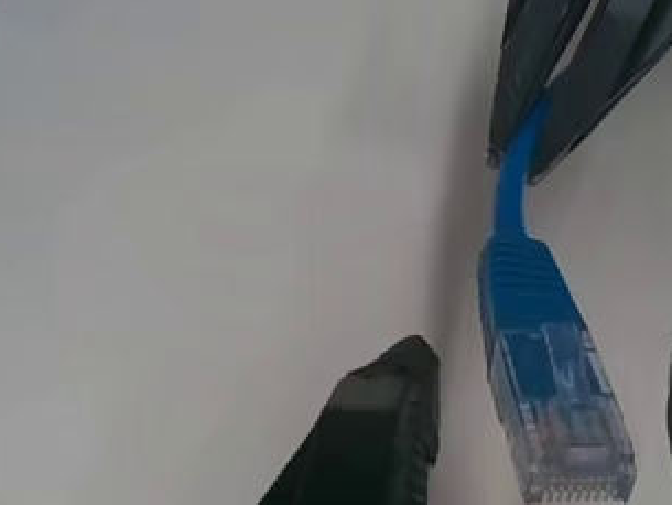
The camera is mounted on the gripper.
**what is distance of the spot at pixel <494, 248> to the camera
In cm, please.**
11.1 cm.

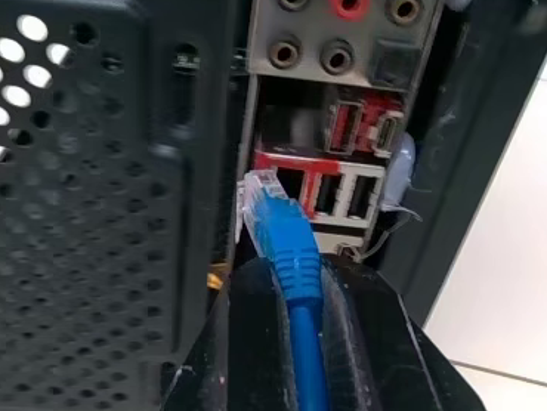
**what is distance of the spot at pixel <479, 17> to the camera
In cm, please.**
13.9 cm.

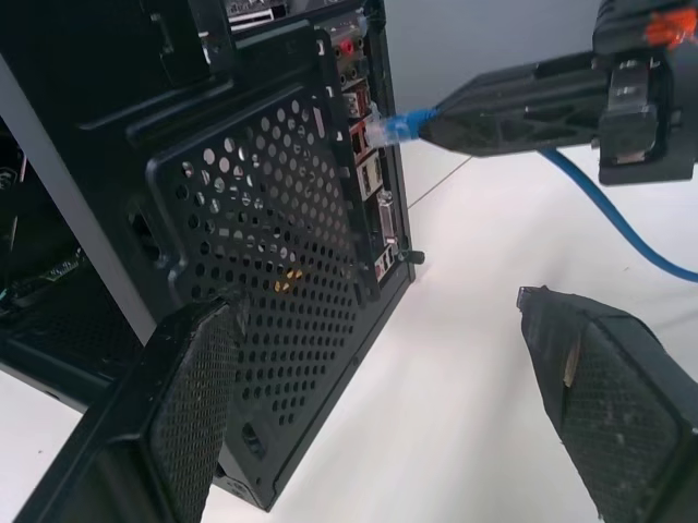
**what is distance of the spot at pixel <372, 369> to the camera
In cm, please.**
28.1 cm.

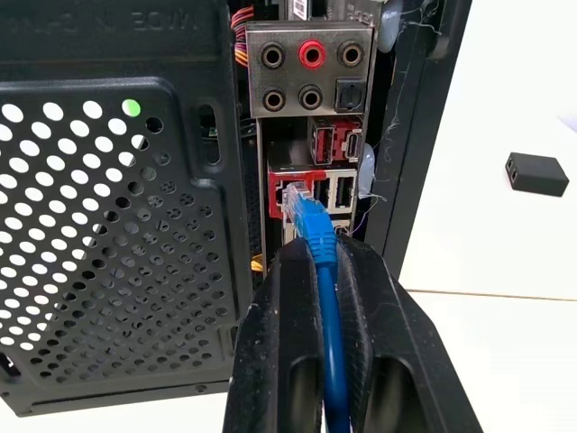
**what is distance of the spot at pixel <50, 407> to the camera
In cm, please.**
19.2 cm.

